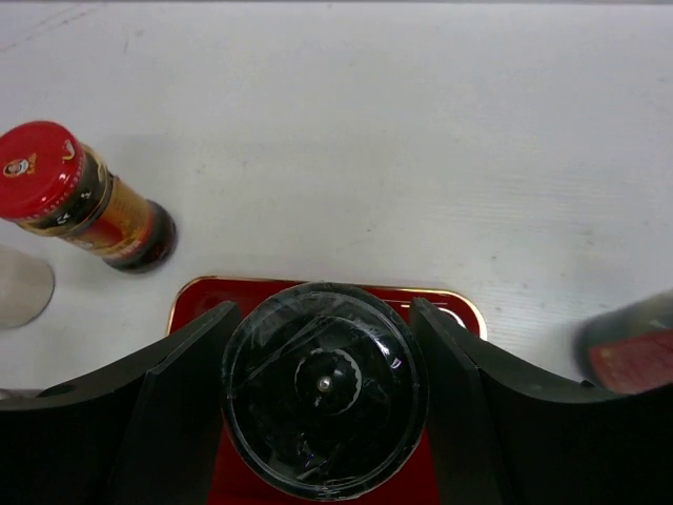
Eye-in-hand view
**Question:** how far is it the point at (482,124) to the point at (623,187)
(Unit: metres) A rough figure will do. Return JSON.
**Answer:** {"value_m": 0.13}

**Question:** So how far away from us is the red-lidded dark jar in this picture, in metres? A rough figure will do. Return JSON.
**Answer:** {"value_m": 0.25}

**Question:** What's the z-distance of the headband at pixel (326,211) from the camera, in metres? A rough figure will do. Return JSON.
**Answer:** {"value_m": null}

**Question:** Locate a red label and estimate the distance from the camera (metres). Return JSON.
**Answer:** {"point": [631, 352], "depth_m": 0.23}

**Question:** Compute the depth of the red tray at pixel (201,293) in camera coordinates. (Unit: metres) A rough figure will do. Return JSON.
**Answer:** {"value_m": 0.34}

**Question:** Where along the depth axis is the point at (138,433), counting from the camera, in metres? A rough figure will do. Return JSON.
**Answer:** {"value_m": 0.08}

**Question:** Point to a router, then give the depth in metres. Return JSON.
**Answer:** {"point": null, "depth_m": null}

